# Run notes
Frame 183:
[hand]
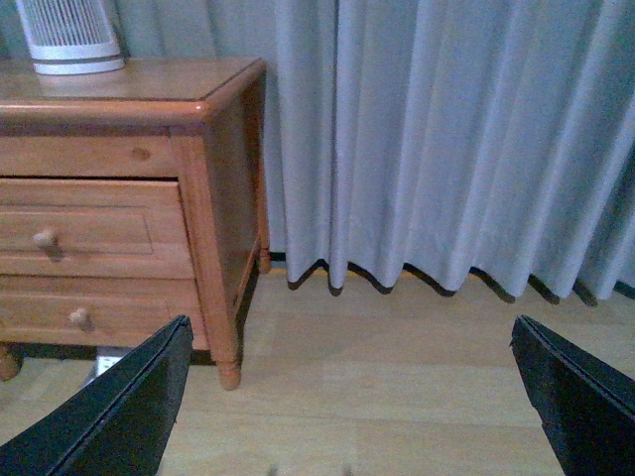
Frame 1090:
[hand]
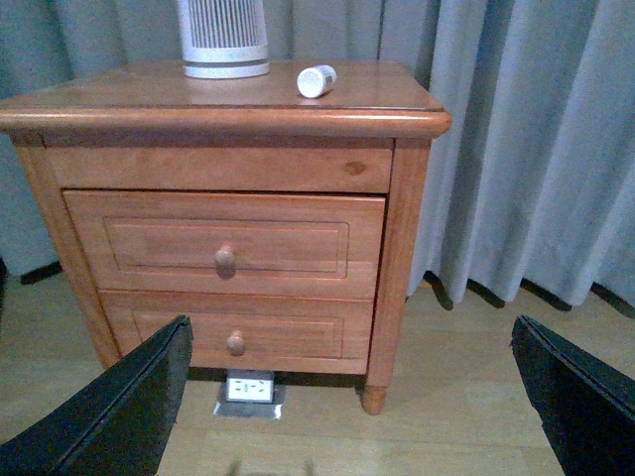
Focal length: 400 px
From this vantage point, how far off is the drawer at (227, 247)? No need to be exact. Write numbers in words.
Four hundred ninety-three millimetres
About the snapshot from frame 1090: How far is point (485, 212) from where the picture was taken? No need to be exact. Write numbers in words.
Eight hundred twenty-five millimetres
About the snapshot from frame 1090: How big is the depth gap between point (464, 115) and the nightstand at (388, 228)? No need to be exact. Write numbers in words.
Two hundred seventy-one millimetres
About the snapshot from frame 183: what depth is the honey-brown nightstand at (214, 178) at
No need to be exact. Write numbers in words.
Four hundred eighty-five millimetres
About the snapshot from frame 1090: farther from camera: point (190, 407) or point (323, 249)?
Point (190, 407)
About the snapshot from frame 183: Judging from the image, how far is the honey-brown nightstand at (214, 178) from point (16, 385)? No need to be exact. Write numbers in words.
Six hundred four millimetres
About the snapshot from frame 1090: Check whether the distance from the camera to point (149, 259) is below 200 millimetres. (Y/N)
N
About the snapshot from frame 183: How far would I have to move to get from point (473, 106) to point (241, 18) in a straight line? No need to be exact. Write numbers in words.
Four hundred forty-nine millimetres
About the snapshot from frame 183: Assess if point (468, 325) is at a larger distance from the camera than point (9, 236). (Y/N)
Y
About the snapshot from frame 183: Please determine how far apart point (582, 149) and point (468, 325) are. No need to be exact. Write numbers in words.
Four hundred twenty-one millimetres
